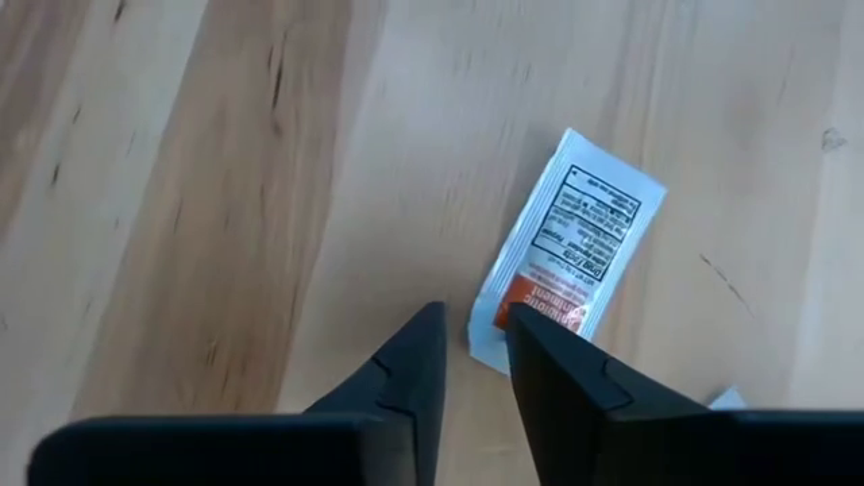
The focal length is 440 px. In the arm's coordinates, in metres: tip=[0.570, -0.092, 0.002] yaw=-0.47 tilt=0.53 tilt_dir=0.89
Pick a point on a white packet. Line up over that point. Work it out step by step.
White packet: at (596, 200)
Going straight down, the gripper lands at: (478, 317)
Error right in the image: about 0.032 m
Error up in the image: about 0.031 m
Image right, in the arm's axes = (cos(yaw), sin(yaw)) = (cos(-0.47), sin(-0.47)) = (0.892, -0.453)
Image up, in the arm's axes = (-sin(yaw), cos(yaw)) = (0.453, 0.892)
Move = error right * image right + error up * image up = 0.032 * (0.892, -0.453) + 0.031 * (0.453, 0.892) = (0.043, 0.013) m
New position = tip + move = (0.570, -0.092) + (0.043, 0.013) = (0.613, -0.079) m
Distance to move = sqrt(0.043^2 + 0.013^2) = 0.045 m
Lined up already (within 0.02 m)? 0.045 >= 0.02, so no
